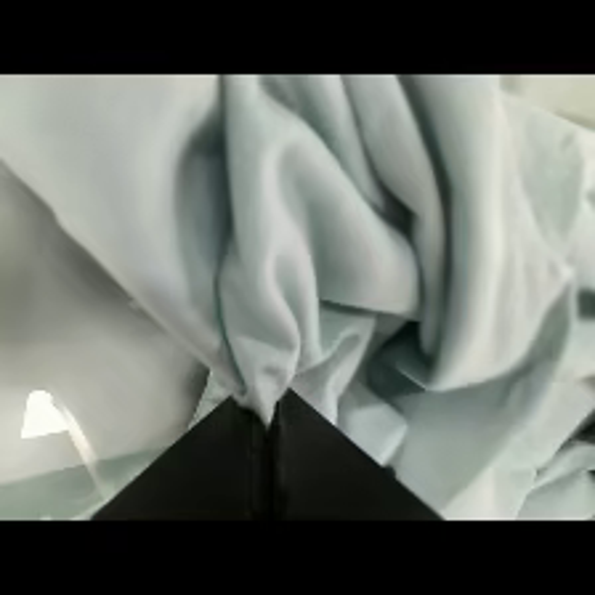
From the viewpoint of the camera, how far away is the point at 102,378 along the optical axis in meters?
0.169

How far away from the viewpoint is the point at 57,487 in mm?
176

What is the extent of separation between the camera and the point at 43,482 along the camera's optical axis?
0.173 metres

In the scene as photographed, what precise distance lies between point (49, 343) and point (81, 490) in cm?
5.1

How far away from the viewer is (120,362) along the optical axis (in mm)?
170

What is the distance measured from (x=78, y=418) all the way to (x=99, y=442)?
1.2 cm

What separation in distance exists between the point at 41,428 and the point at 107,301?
0.038 meters

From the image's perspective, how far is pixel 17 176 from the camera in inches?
5.11

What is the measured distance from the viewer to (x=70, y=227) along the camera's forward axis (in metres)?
0.138

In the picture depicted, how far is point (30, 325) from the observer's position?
149 mm

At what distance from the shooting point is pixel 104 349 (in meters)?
0.165

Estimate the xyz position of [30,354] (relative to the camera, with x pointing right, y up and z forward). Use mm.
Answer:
(-59, -11, 152)

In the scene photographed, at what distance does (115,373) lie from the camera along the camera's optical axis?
0.559 ft

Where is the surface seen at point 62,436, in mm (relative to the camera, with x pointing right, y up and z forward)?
(-57, -34, 169)

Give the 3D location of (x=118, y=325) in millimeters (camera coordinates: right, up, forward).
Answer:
(-41, -5, 164)
